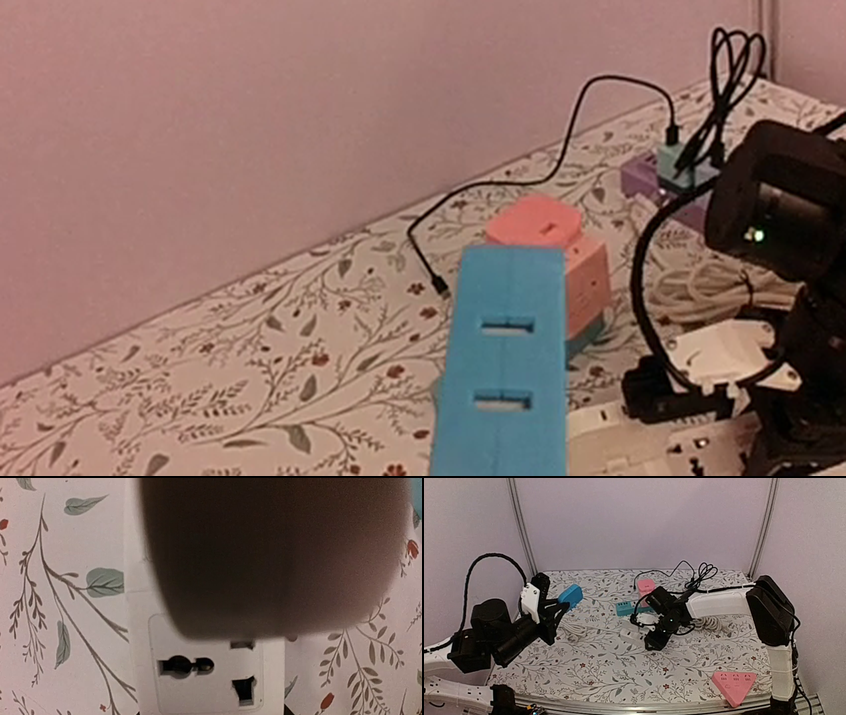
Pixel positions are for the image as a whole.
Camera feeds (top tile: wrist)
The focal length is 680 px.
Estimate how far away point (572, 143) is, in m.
0.838
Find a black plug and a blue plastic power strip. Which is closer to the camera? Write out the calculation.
Black plug: at (659, 389), depth ≈ 34.9 cm
Blue plastic power strip: at (498, 452), depth ≈ 7.8 cm
Comparison: 7.8 < 34.9
Answer: blue plastic power strip
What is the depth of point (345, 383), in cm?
54.7
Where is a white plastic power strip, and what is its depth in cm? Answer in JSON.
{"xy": [643, 472], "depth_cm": 40.3}
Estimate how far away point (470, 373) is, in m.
0.088
